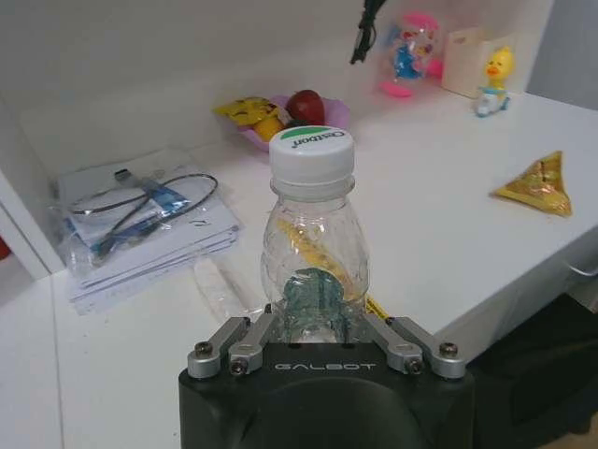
> How far into the scene is the surface at (490, 139), counting from the camera?
The z-distance from the camera to the surface at (490, 139) is 26.5 inches.
> How far into the scene is the surface at (145, 267), counting from the camera?
The z-distance from the camera to the surface at (145, 267) is 18.2 inches.
> How far into the scene is the surface at (108, 414), counting from the camera?
The z-distance from the camera to the surface at (108, 414) is 12.9 inches.
> How far into the scene is the surface at (62, 394), counting from the camera?
The z-distance from the camera to the surface at (62, 394) is 13.7 inches.
> How far into the scene is the surface at (469, 167), counting from the camera?
The z-distance from the camera to the surface at (469, 167) is 23.8 inches.
